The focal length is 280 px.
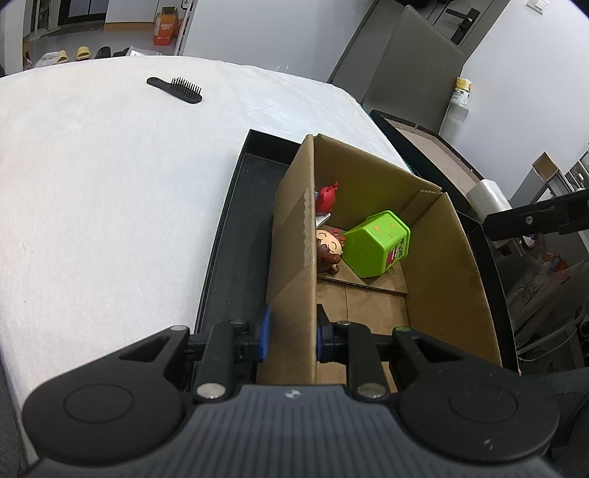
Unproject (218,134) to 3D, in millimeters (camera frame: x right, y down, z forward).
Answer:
(-101, -153, 346)

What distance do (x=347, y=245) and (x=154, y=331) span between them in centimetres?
18.5

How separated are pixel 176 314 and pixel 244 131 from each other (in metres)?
0.282

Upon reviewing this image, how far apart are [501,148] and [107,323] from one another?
108.6 centimetres

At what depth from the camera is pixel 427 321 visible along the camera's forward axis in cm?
23.8

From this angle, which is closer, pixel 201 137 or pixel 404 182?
pixel 404 182

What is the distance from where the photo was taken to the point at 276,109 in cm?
44.6

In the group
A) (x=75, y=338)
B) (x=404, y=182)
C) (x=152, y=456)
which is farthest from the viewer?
(x=404, y=182)

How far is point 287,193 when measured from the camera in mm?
211

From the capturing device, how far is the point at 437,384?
0.055 m

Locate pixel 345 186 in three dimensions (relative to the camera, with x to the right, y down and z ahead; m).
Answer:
(0.050, -0.057, 0.258)

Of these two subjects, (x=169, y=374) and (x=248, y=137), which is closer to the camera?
(x=169, y=374)

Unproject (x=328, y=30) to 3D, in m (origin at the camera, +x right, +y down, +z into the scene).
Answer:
(0.210, -1.248, 1.219)

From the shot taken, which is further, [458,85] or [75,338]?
[458,85]

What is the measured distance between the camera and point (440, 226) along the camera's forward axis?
0.250 m

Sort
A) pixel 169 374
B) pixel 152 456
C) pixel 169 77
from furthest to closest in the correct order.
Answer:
pixel 169 77
pixel 169 374
pixel 152 456

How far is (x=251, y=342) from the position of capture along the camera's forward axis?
0.341 feet

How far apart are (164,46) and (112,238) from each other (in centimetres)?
214.1

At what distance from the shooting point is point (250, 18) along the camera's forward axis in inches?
42.15

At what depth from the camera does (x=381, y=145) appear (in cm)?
50.1

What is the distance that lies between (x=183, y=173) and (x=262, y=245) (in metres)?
0.125

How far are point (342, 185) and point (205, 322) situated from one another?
0.567 feet

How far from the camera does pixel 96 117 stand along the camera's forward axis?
11.08 inches
